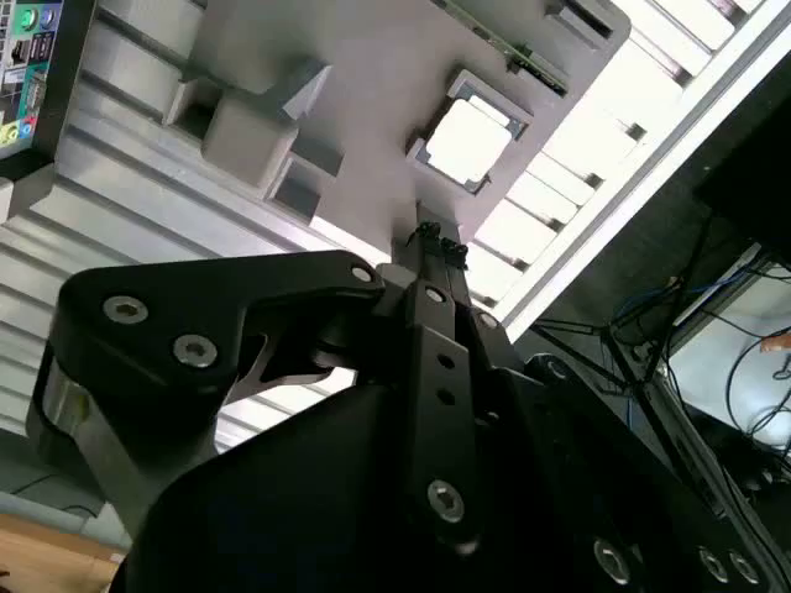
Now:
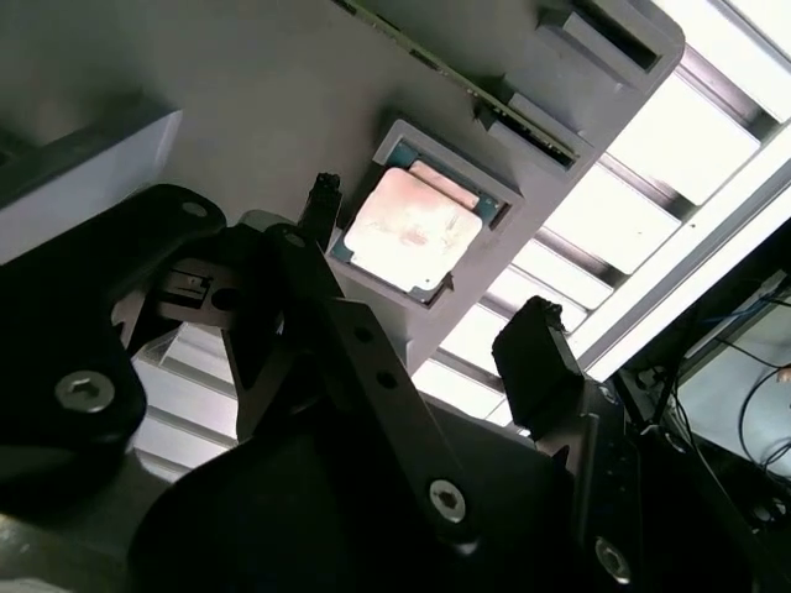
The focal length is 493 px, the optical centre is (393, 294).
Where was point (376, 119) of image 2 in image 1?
[448, 71]
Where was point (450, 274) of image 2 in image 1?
[489, 172]
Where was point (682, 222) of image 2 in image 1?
[637, 142]
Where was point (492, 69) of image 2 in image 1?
[520, 38]
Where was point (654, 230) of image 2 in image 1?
[620, 146]
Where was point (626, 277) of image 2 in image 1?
[602, 181]
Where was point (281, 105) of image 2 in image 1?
[392, 62]
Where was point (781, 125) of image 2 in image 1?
[693, 77]
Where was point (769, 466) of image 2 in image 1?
[755, 434]
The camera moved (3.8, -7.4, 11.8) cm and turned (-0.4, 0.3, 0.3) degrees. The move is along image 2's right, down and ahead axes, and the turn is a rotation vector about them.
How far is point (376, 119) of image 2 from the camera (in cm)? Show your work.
In image 1: (448, 71)
Lens distortion: small
Without the rotation = (448, 71) rotated by (0.4, -0.3, -0.3) degrees = (444, 67)
Disparity in x = 444 - 376 = 68 px
Pixels from centre = 444 - 393 = 51 px
Depth = (focal length * move right - pixels from centre * move ahead) / disparity = (493 * 3.8 - 51 * 11.8) / 68 = (1873.4 - 601.8) / 68 = 1271.6 / 68 = 18.7 cm
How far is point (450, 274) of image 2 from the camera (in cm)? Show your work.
In image 1: (489, 172)
Lens distortion: small
Without the rotation = (489, 172) rotated by (0.4, -0.3, -0.3) degrees = (486, 168)
Disparity in y = 168 - 274 = -106 px
Pixels from centre = 168 - 294 = -126 px
Depth = (focal length * move down - pixels from centre * move ahead) / disparity = (493 * (-7.4) - (-126) * 11.8) / (-106) = (-3648.2 - (-1486.8)) / (-106) = -2161.4 / (-106) = 20.4 cm
